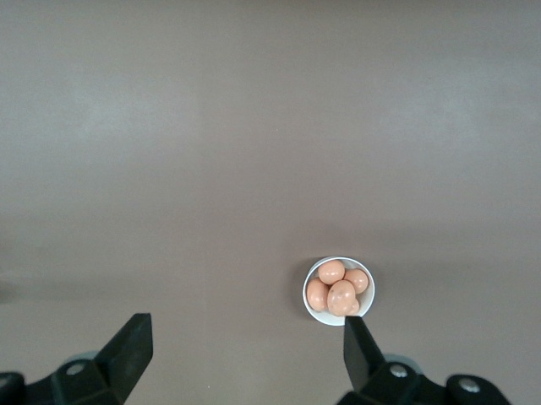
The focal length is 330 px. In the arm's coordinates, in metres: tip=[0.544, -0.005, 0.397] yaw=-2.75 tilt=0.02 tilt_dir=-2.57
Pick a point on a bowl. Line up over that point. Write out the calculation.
Bowl: pixel (365, 299)
Spot straight below the gripper: (259, 212)
Gap right in the image ≈ 0.177 m
Gap up in the image ≈ -0.146 m
Image right, in the arm's axes = (cos(yaw), sin(yaw)) = (cos(-2.75), sin(-2.75)) = (-0.924, -0.382)
Image up, in the arm's axes = (-sin(yaw), cos(yaw)) = (0.382, -0.924)
Move = gap right × image right + gap up × image up = 0.177 × (-0.924, -0.382) + (-0.146) × (0.382, -0.924) = (-0.219, 0.067) m
New position = tip + move = (0.544, -0.005) + (-0.219, 0.067) = (0.325, 0.062) m
Length of the move = √((-0.219)² + 0.067²) = 0.229 m
Lined up already (within 0.02 m)? 0.229 ≥ 0.02, so no
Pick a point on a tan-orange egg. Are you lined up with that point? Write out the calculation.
Tan-orange egg: pixel (341, 299)
Spot straight below the gripper: (259, 212)
Gap right in the image ≈ 0.126 m
Gap up in the image ≈ -0.129 m
Image right, in the arm's axes = (cos(yaw), sin(yaw)) = (cos(-2.75), sin(-2.75)) = (-0.924, -0.382)
Image up, in the arm's axes = (-sin(yaw), cos(yaw)) = (0.382, -0.924)
Move = gap right × image right + gap up × image up = 0.126 × (-0.924, -0.382) + (-0.129) × (0.382, -0.924) = (-0.166, 0.071) m
New position = tip + move = (0.544, -0.005) + (-0.166, 0.071) = (0.378, 0.066) m
Length of the move = √((-0.166)² + 0.071²) = 0.181 m
Lined up (within 0.02 m)? 0.181 ≥ 0.02, so no
